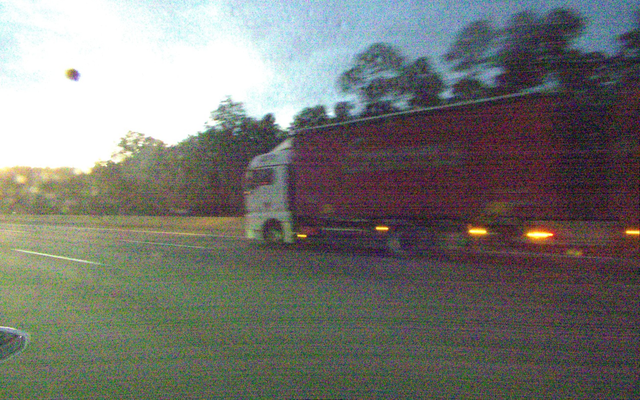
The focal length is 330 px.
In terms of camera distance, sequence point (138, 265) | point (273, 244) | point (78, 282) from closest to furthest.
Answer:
point (78, 282)
point (138, 265)
point (273, 244)

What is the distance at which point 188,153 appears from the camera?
65.4m

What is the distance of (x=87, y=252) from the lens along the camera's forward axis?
10.4 m

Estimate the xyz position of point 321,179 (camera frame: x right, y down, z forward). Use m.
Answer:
(0.04, -0.83, 10.66)

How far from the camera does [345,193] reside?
10.2 metres

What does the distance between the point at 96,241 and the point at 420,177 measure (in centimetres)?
1331

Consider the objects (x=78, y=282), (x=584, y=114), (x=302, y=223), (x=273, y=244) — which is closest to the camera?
(x=78, y=282)

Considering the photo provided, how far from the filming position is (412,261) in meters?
8.69

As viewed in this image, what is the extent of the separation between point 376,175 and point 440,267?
3.08 meters

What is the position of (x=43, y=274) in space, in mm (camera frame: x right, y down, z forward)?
(-6144, 1452, 7267)

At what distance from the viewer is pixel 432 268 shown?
7.82 metres

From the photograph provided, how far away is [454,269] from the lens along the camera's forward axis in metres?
7.68

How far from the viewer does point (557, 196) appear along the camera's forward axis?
7.38 metres

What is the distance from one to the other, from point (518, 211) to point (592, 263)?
275 cm

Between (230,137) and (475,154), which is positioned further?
(230,137)

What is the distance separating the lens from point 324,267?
26.3 ft

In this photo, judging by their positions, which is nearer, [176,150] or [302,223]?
[302,223]

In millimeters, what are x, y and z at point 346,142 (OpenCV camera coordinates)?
(824, -1912, 10167)

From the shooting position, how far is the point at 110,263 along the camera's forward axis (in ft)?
28.5

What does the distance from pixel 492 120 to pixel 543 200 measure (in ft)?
7.09

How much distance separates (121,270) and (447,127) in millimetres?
8785

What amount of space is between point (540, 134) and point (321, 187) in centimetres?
600

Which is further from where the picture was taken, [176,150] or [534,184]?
[176,150]
